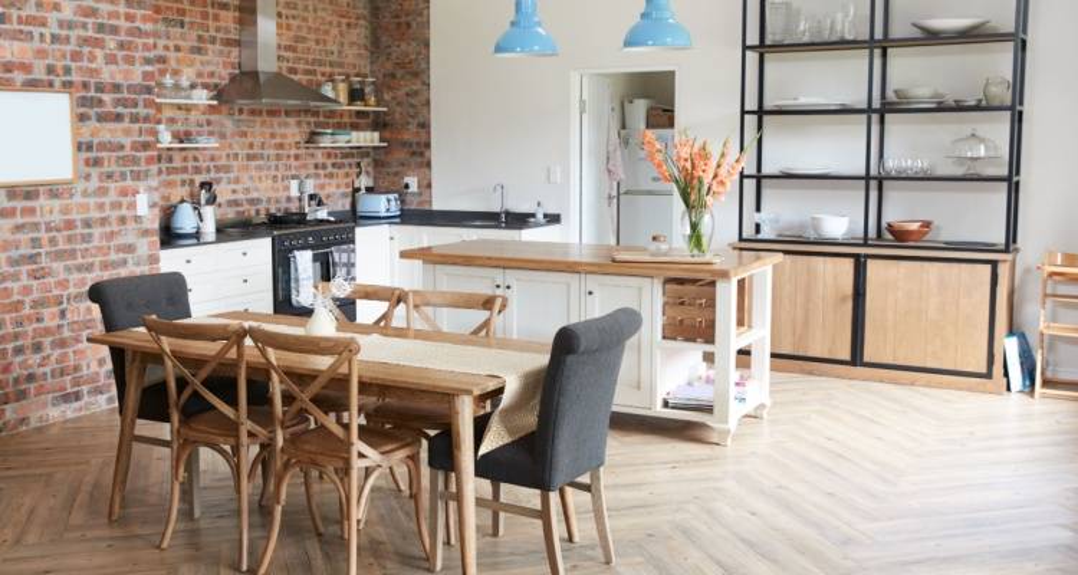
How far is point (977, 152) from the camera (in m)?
6.84
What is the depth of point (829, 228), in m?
7.12
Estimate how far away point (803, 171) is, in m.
7.38
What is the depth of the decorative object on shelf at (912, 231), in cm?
693.0
